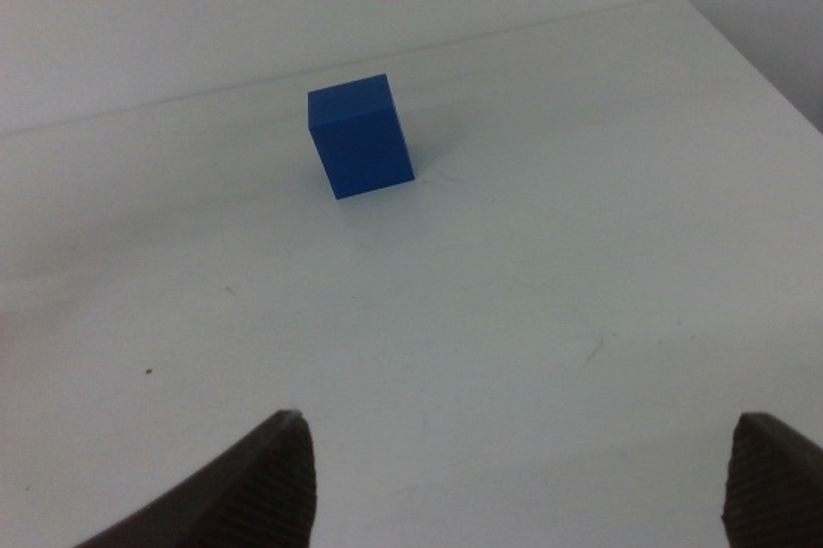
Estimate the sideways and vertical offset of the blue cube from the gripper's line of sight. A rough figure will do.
left 84 mm and up 14 mm

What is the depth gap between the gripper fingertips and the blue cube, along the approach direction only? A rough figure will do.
311 mm

